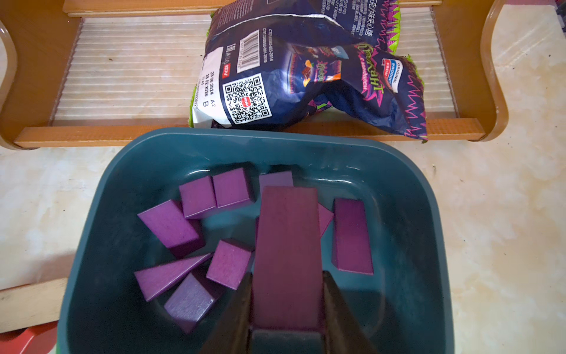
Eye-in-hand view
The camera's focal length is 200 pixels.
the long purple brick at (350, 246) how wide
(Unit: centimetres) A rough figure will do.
Approx. 3 centimeters
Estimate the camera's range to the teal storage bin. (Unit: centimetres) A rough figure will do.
Approx. 16 centimeters
